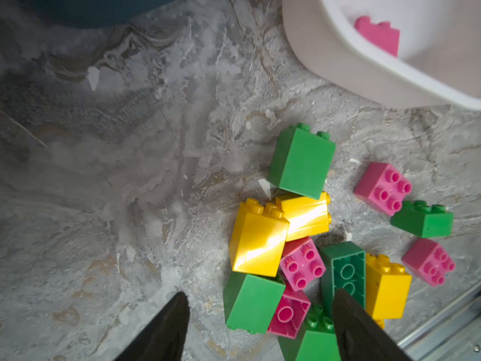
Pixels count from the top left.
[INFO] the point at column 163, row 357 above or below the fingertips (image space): below
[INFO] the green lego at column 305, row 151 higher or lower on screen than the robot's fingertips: higher
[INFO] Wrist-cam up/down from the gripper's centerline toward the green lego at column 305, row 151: up
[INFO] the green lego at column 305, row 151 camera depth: 5.2 in
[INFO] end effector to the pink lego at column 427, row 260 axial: 3.1 in
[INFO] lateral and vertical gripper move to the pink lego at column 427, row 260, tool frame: right: 6.4 in / down: 2.3 in
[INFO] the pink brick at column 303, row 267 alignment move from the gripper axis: right: 1.4 in / down: 1.5 in
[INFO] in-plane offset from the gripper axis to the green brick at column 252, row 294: left: 0.1 in / down: 1.5 in
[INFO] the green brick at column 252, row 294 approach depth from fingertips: 1.3 in
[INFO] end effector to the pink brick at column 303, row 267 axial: 2.2 in
